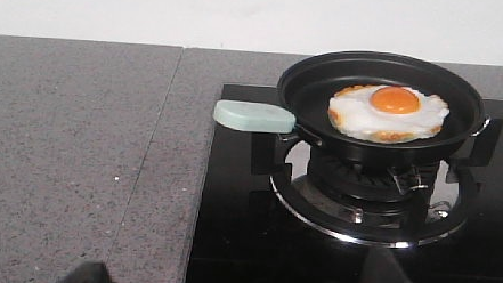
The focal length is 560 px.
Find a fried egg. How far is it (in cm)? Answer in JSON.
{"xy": [389, 114], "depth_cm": 45.4}
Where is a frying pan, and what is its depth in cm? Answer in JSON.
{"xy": [308, 83], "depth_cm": 50.3}
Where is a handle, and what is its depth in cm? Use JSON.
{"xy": [234, 114], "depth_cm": 36.2}
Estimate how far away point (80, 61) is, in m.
0.685
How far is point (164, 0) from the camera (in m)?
0.694
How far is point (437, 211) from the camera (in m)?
0.460
